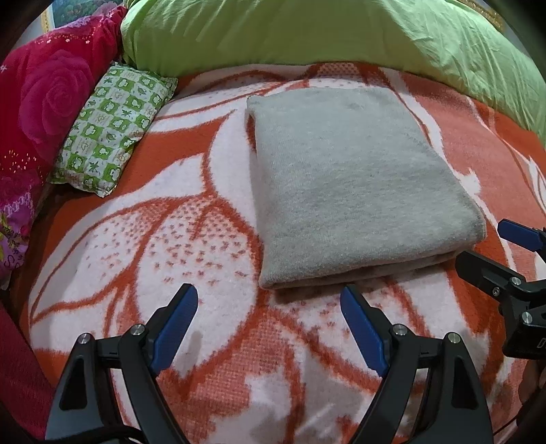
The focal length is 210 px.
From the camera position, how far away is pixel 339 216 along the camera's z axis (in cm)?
16.2

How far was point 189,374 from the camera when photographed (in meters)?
0.139

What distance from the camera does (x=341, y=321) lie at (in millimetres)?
155

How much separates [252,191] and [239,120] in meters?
0.162

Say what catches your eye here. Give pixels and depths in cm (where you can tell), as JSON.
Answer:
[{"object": "grey garment", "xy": [347, 178], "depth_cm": 17.3}, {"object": "green checked small pillow", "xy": [113, 126], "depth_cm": 30.9}, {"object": "lime green duvet", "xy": [307, 34]}, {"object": "red rose-print quilt", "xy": [44, 98]}]

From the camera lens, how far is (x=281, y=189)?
7.13 inches

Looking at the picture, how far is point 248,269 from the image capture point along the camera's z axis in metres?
0.200

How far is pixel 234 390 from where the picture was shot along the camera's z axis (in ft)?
0.427

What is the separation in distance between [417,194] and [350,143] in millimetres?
87

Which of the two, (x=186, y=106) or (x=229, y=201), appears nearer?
(x=229, y=201)

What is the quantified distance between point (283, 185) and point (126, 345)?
0.536 ft

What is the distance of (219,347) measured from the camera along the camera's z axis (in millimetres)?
156

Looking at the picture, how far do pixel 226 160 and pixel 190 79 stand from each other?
32.8 centimetres

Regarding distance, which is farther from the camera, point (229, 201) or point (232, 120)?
point (232, 120)

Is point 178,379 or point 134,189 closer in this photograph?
point 178,379

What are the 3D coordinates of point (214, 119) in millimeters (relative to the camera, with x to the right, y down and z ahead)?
(-101, -204, 343)

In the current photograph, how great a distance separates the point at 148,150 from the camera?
34.5 centimetres

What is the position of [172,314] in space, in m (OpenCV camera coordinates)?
(-0.046, 0.040, 0.087)
